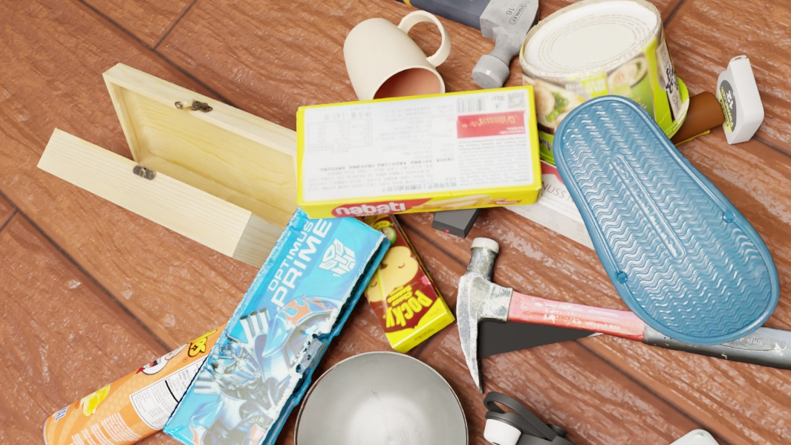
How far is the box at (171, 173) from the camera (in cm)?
68.8
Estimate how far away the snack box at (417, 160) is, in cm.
57.6
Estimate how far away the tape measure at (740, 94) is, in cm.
60.8
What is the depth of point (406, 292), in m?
0.636
